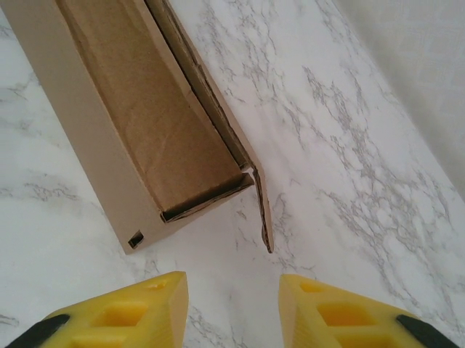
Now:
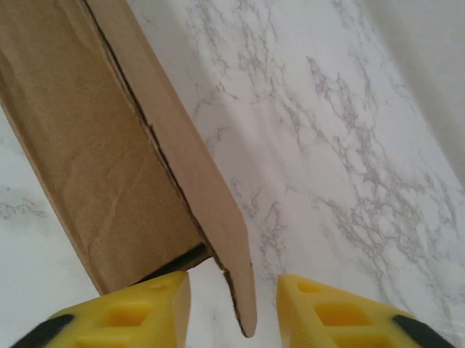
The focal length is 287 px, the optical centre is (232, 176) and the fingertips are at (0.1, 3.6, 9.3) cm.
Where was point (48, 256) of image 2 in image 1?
[79, 235]
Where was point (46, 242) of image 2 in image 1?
[77, 222]
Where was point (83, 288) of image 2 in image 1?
[111, 265]
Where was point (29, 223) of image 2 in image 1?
[63, 205]
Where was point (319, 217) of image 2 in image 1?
[322, 208]
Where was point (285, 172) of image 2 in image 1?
[289, 167]
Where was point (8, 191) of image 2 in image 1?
[45, 176]
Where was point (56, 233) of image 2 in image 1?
[86, 214]
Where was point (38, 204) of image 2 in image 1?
[70, 188]
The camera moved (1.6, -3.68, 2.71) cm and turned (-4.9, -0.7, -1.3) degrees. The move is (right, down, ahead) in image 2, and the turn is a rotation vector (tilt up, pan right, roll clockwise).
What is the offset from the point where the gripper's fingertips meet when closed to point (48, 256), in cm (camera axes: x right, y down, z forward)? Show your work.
Match in image 1: (79, 235)
Lens distortion: small
Without the rotation = (79, 235) rotated by (4.9, 0.7, 1.3) degrees = (84, 206)
Disparity in y = 206 - 256 = -50 px
Pixels from centre = 206 - 176 = 30 px
Depth = (focal length * move down - pixels from centre * move ahead) / disparity = (287 * (-3.68) - 30 * 2.71) / (-50) = (-1056.16 - 81.3) / (-50) = -1137.46 / (-50) = 22.7 cm
Right of the camera: about -14.7 cm
Down from the camera: about 6.4 cm
Offset = (right, down, depth) - fingertips = (-14.7, 6.4, 22.7) - (0.1, 3.6, 9.3) = (-14.8, 2.8, 13.4) cm
Between the fingers? no
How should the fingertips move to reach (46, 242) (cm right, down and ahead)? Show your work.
Match in image 1: (77, 222)
Lens distortion: small
Without the rotation = (77, 222) rotated by (4.9, 0.7, 1.3) degrees = (82, 193)
Disparity in y = 193 - 242 = -49 px
Pixels from centre = 193 - 176 = 17 px
Depth = (focal length * move down - pixels from centre * move ahead) / disparity = (287 * (-3.68) - 17 * 2.71) / (-49) = (-1056.16 - 46.07) / (-49) = -1102.23 / (-49) = 22.5 cm
Right of the camera: about -14.8 cm
Down from the camera: about 5.3 cm
Offset = (right, down, depth) - fingertips = (-14.8, 5.3, 22.5) - (0.1, 3.6, 9.3) = (-14.9, 1.7, 13.2) cm
Between the fingers? no
